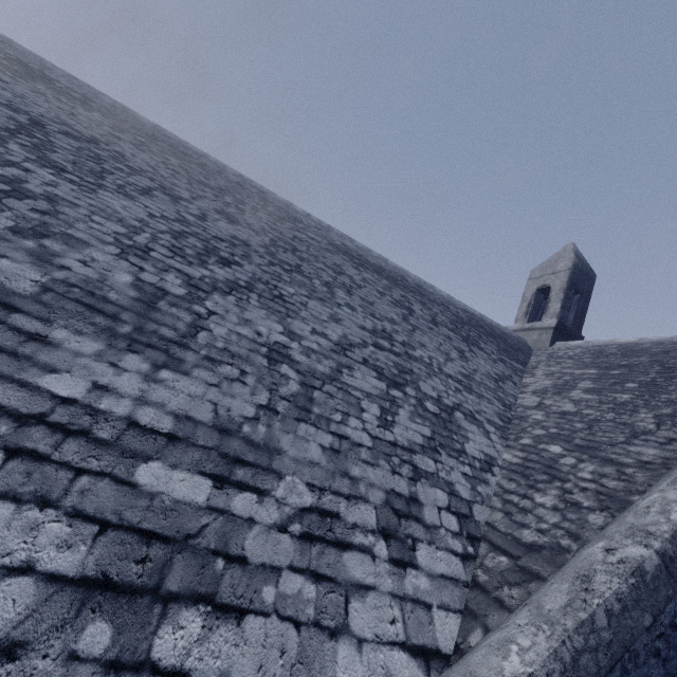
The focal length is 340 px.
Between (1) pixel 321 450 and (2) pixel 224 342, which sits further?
(2) pixel 224 342

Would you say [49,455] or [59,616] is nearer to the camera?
[59,616]

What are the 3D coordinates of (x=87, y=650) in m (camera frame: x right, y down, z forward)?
(-1.29, 1.61, 1.74)

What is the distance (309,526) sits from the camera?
2.83 m

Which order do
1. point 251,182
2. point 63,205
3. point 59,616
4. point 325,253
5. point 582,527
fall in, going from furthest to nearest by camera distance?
1. point 251,182
2. point 325,253
3. point 63,205
4. point 582,527
5. point 59,616

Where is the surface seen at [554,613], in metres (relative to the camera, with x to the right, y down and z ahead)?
(1.58, 2.01, 2.48)

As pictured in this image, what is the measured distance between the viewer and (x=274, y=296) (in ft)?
16.7

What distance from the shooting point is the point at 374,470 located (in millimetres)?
3652

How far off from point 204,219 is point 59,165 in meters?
1.98

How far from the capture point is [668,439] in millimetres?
4316

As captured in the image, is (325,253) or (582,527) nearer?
(582,527)

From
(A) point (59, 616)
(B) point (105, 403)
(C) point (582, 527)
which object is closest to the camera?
(A) point (59, 616)

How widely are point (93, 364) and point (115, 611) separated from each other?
183cm

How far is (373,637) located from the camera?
249 cm

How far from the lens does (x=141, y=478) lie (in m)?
2.44

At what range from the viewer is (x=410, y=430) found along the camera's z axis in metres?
4.48

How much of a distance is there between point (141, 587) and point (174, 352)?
1.97 metres

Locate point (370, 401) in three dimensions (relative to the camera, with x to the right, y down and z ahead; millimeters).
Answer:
(426, 832, 4473)

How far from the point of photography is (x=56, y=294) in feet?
10.4

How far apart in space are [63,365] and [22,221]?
80.1 inches

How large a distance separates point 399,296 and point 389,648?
6.50 meters

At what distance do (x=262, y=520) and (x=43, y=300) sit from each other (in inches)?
108

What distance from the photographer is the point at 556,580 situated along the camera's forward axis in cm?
278
